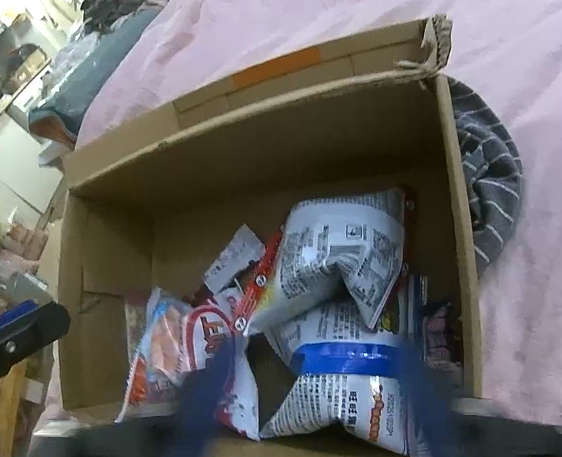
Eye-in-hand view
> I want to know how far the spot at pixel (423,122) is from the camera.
Looks like 165 millimeters.
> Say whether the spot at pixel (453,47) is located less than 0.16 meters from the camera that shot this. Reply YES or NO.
NO
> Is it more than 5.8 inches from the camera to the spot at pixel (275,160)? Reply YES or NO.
YES
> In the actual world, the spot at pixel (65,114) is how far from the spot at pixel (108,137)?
approx 271 millimeters
